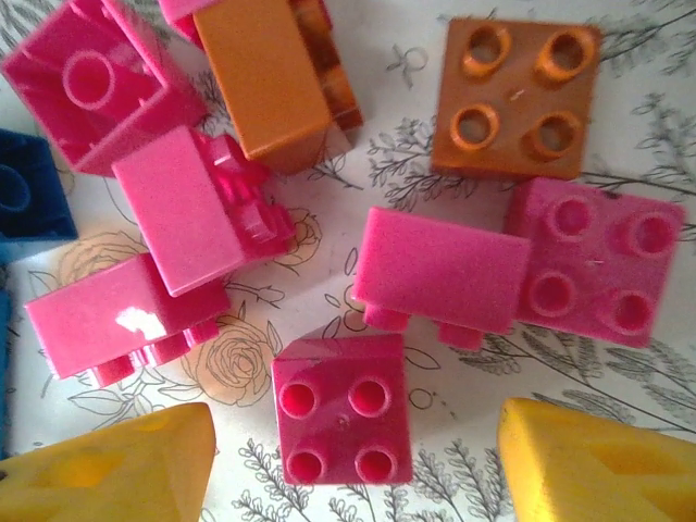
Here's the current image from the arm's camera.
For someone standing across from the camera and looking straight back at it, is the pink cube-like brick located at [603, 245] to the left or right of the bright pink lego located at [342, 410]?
left
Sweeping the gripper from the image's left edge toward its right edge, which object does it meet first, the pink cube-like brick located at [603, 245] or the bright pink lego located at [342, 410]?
the bright pink lego
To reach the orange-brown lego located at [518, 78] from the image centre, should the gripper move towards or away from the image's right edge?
towards
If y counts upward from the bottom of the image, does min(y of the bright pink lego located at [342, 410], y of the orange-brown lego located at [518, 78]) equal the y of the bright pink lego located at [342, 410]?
yes
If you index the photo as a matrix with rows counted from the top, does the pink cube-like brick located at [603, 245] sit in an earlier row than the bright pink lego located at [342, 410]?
yes
